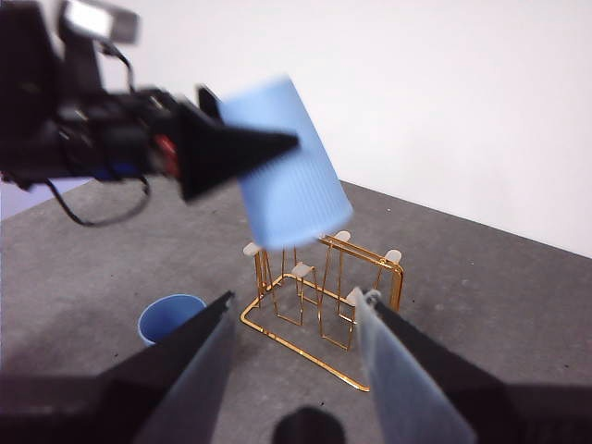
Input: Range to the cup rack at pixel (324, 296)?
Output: 690 mm
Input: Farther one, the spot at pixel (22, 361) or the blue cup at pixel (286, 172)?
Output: the spot at pixel (22, 361)
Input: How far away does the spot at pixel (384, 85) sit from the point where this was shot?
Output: 832 mm
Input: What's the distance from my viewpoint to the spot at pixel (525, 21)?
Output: 653 mm
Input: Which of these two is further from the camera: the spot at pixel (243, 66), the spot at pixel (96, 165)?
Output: the spot at pixel (243, 66)
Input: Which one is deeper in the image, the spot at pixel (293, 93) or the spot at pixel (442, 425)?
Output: the spot at pixel (293, 93)
